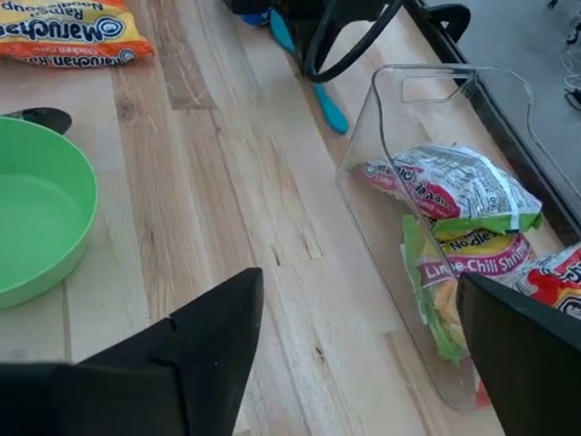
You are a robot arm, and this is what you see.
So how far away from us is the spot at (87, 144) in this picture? Around 31.5 cm.
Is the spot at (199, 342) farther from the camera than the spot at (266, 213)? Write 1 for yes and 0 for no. 0
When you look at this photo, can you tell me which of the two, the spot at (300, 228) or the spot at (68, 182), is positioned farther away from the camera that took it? The spot at (300, 228).
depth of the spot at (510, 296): Around 8.4 cm.
